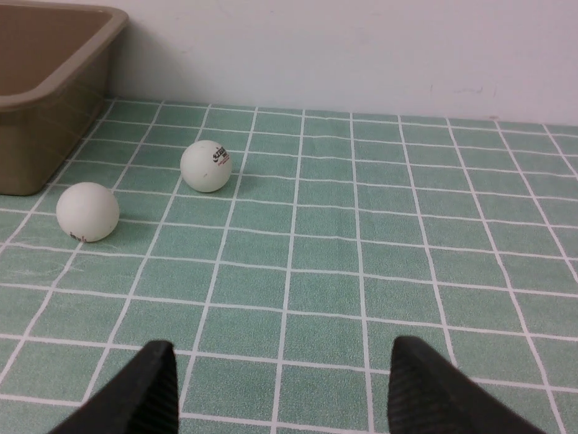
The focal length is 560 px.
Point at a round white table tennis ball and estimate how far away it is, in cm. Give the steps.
Position in the image: (87, 207)
Edges: (59, 197), (115, 225)
Size in the image = sqrt((115 - 59)^2 + (225 - 197)^2) = 63 px
True size ≈ 4.0 cm
Depth = focal length * true size / size in the image = 560 * 4.0 / 63 = 35.6 cm
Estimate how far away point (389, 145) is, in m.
0.520
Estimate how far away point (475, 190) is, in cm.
46.1
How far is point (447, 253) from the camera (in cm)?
39.1
